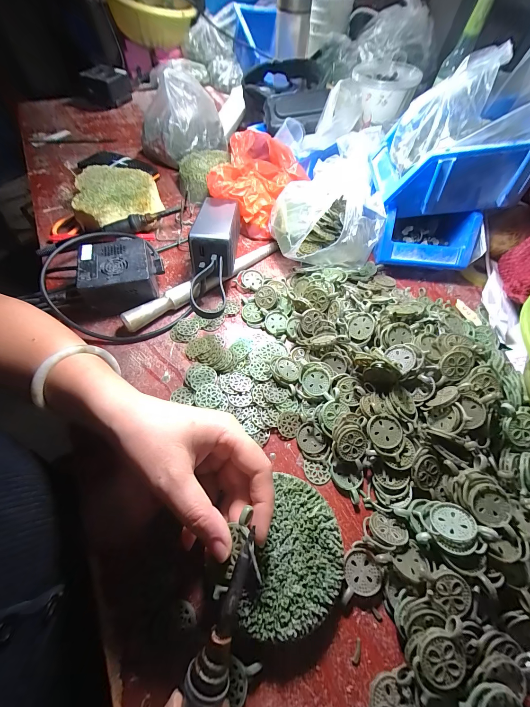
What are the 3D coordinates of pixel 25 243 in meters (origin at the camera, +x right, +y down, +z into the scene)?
(-1.111, -0.511, 1.271)

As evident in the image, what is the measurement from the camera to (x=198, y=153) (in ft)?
1.517

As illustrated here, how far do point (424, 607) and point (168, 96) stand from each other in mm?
664

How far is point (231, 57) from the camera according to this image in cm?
65.6

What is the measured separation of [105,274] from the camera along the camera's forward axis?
30.4cm

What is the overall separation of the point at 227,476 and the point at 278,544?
0.207 feet

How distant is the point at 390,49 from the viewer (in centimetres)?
58.3

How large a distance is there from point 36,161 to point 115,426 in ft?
1.959

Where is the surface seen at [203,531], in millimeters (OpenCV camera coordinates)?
(-38, 109, 168)

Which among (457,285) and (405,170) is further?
(457,285)

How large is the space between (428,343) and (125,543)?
0.327 m

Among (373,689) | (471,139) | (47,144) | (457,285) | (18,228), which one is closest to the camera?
(373,689)

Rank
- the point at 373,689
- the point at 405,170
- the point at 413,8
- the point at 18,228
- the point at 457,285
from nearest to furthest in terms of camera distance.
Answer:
the point at 373,689
the point at 405,170
the point at 457,285
the point at 413,8
the point at 18,228

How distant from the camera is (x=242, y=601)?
18.9cm

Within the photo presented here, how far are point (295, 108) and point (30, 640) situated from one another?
628 mm

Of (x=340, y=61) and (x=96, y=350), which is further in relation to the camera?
(x=340, y=61)

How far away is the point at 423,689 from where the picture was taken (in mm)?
174

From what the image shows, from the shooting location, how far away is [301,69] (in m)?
0.530

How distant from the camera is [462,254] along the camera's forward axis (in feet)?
1.205

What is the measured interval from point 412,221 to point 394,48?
0.516m

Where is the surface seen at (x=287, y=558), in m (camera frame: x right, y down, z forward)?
(0.016, 0.151, 0.201)

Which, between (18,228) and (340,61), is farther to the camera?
(18,228)

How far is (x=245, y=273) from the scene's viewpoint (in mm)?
366
